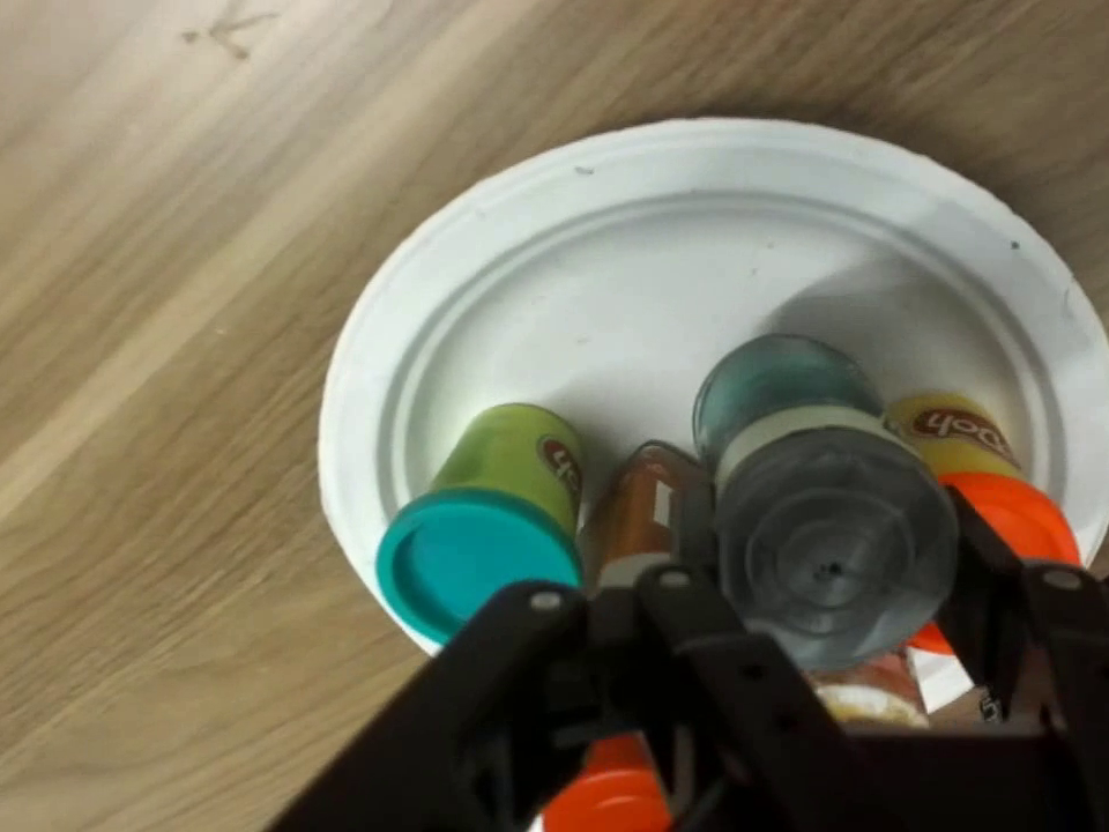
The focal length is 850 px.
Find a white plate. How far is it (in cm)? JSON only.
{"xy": [684, 235], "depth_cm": 21.2}
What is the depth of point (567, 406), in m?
0.244
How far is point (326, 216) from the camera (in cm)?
21.8
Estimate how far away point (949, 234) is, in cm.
19.1
